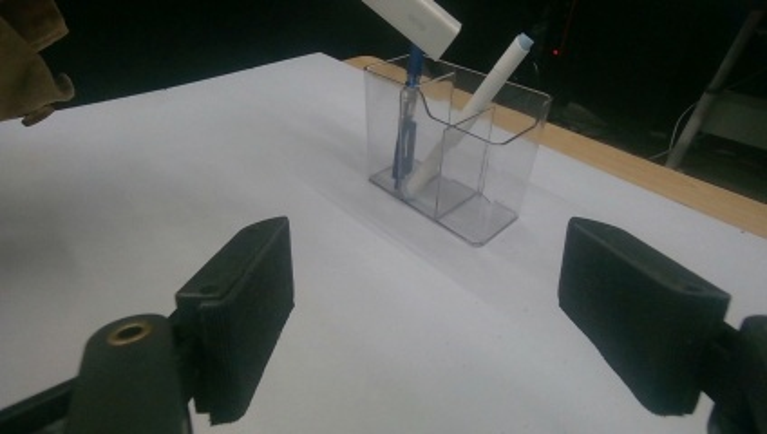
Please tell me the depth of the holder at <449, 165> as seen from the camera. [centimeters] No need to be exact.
Around 27 centimeters.

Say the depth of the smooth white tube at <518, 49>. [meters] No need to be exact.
Approximately 0.26 meters.

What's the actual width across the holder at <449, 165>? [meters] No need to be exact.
Around 0.13 meters, I'd say.

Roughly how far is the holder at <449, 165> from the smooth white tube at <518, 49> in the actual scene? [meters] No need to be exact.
About 0.09 meters.

